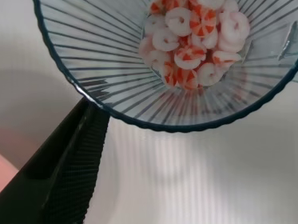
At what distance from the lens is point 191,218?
196 mm

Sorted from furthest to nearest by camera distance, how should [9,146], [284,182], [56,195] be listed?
[284,182], [9,146], [56,195]

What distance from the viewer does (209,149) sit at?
18.7 centimetres

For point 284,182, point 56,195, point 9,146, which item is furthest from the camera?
point 284,182

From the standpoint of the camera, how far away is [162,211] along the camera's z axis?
200 mm

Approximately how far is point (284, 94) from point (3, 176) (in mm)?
213

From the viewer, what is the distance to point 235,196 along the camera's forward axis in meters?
0.188

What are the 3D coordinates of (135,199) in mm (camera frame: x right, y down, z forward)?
(-10, 67, 202)

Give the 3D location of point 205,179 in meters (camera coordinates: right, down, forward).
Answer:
(0.043, 0.050, 0.190)

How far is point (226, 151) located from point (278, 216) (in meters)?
0.064

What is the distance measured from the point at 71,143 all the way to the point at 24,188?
0.060 ft

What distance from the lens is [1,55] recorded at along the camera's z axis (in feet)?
0.676

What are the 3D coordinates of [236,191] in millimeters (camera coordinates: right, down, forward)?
(66, 60, 187)

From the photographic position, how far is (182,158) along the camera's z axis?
0.628ft

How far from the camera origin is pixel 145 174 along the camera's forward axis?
0.198 meters

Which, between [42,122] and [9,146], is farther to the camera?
[42,122]

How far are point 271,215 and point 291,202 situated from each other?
18 millimetres

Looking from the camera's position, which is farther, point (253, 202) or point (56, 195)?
point (253, 202)

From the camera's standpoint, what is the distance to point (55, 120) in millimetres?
205

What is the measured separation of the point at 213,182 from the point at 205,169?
0.012 meters

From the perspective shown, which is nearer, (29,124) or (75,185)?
(75,185)

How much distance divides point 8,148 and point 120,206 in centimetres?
9.8

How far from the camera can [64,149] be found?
0.286ft
